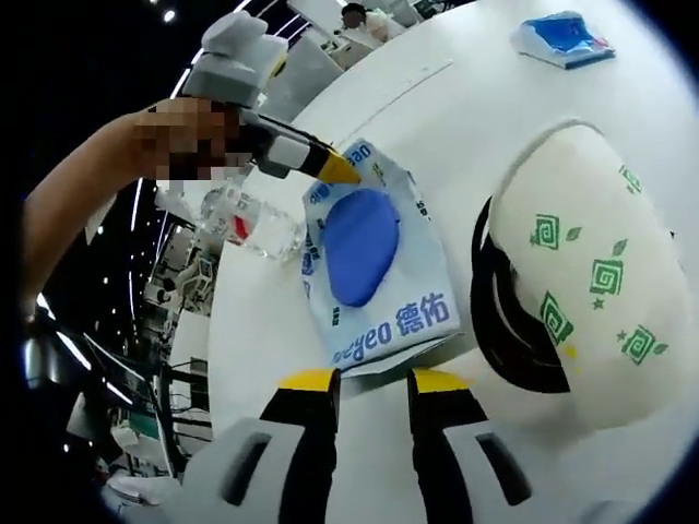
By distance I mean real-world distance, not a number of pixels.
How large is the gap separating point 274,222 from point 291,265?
6.2cm

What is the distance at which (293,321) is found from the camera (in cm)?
23.7

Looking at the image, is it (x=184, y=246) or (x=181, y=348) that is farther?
(x=184, y=246)

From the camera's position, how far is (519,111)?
0.460 ft

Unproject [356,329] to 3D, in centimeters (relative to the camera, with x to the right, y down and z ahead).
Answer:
(-0.9, 4.5, 15.7)

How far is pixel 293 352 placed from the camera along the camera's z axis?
219 millimetres

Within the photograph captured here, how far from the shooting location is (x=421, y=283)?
0.445 feet

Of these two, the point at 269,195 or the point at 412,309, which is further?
the point at 269,195

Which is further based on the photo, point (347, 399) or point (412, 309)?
point (347, 399)

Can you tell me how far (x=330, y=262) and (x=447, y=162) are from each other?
13.6cm

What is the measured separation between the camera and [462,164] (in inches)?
6.48

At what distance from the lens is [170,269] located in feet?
12.241

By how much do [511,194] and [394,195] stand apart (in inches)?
4.89

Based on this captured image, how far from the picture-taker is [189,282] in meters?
2.880

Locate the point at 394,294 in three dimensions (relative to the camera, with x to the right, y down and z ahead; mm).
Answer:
(16, 19, 147)

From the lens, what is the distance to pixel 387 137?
250 mm

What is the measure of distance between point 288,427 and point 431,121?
0.894 ft

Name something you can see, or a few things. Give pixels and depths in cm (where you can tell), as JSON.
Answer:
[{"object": "cup", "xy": [579, 295]}, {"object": "pack", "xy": [371, 268], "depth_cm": 17.0}, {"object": "clear plastic bottle", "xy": [249, 222]}]
